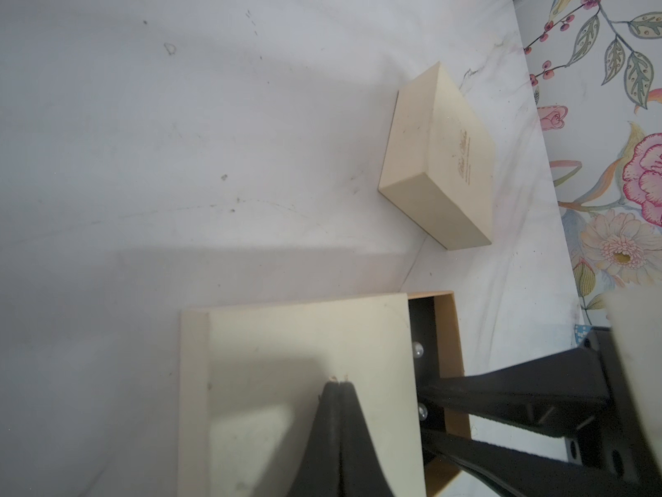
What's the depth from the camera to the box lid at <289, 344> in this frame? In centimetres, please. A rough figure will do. 9 centimetres
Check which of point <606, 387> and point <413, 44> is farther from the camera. point <413, 44>
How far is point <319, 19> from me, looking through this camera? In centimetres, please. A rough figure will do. 17 centimetres
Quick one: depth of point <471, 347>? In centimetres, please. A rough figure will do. 23 centimetres
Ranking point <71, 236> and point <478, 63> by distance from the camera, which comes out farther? point <478, 63>
